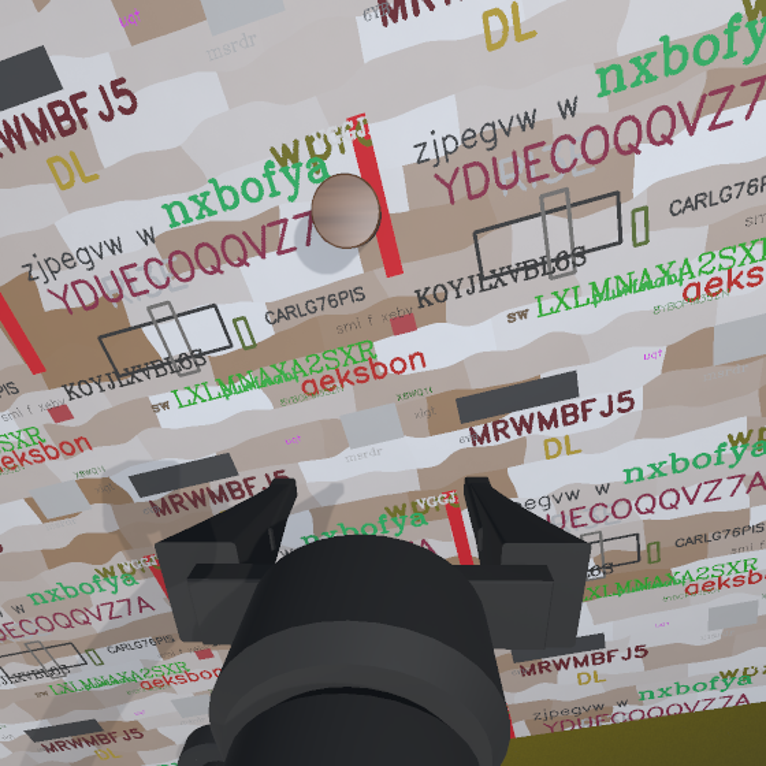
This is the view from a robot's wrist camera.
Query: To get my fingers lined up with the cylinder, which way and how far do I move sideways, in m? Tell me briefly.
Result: For the cylinder: 0.022 metres to the left.
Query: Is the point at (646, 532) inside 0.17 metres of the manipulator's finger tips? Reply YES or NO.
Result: NO
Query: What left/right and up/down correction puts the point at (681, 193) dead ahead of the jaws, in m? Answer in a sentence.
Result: The move is 0.169 metres to the right and 0.118 metres up.
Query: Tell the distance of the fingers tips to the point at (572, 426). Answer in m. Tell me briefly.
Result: Around 0.186 metres to the point at (572, 426).
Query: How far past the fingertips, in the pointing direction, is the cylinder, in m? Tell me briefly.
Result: 0.093 metres along the approach axis.
